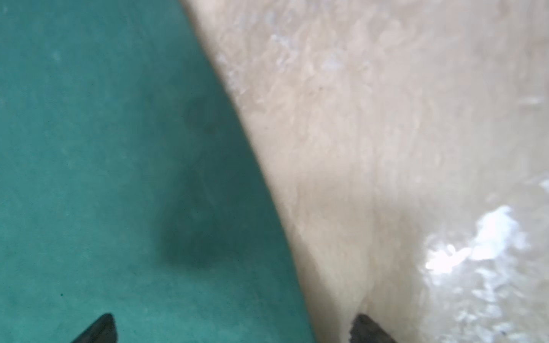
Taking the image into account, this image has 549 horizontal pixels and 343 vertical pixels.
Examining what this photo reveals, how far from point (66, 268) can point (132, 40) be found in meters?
0.10

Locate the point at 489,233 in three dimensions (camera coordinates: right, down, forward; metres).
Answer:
(0.061, 0.017, 0.084)

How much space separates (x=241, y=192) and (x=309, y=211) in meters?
0.03

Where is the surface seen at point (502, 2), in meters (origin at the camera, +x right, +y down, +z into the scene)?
(0.056, -0.040, 0.077)

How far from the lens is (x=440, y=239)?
0.282 ft

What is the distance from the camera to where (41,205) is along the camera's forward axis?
0.344ft

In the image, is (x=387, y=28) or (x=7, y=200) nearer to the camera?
(x=387, y=28)

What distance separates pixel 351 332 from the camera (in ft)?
0.32

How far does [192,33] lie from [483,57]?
3.33 inches

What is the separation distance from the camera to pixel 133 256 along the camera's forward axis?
10.3cm

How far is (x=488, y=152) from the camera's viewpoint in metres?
0.08

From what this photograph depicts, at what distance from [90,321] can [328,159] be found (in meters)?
0.13

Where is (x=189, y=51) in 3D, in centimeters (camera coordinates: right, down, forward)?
(-3.0, -3.9, 8.8)

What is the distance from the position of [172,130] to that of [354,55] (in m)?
0.07

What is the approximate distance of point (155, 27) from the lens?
88 millimetres

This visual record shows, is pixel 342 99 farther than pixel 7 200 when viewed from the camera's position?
No

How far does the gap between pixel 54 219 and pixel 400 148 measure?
5.68 inches

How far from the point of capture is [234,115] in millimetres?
90

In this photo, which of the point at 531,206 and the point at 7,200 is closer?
the point at 531,206

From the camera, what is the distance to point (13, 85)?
9.8cm

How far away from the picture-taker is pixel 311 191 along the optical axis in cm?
8.9
